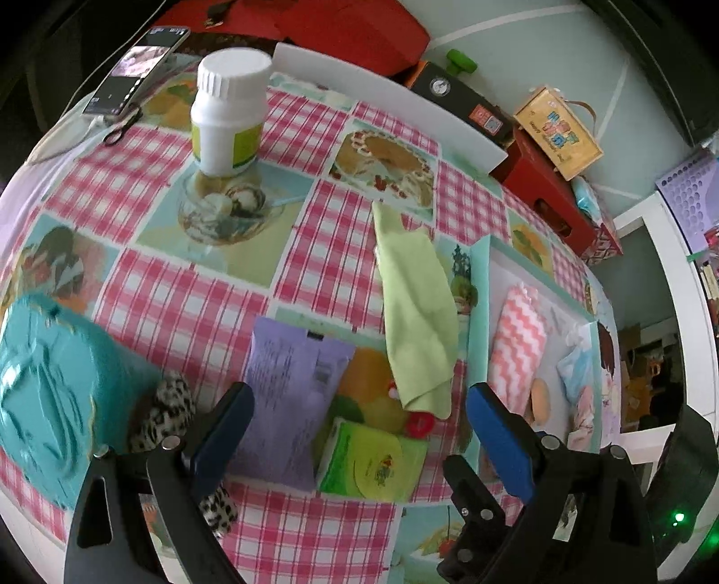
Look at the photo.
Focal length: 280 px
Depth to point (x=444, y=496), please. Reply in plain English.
The range from the camera to point (x=444, y=496) is 18.1 cm.

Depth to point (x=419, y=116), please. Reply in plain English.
The range from the camera to point (x=419, y=116) is 33.5 cm.

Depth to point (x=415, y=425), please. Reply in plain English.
The range from the camera to point (x=415, y=425) is 17.3 cm.

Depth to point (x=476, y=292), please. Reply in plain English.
The range from the camera to point (x=476, y=292) is 23.9 cm.

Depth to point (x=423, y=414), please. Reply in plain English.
The range from the camera to point (x=423, y=414) is 17.2 cm.

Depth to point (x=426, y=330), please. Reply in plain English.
The range from the camera to point (x=426, y=330) is 18.7 cm.

